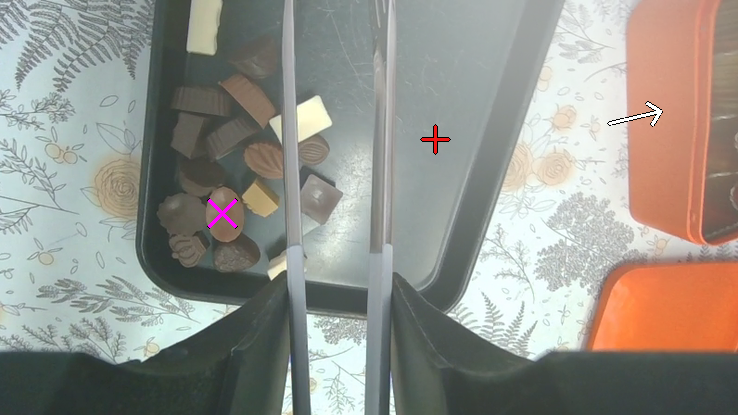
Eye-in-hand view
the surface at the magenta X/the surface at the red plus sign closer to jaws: the surface at the magenta X
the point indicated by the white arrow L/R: right
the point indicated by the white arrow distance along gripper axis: 6.5 in
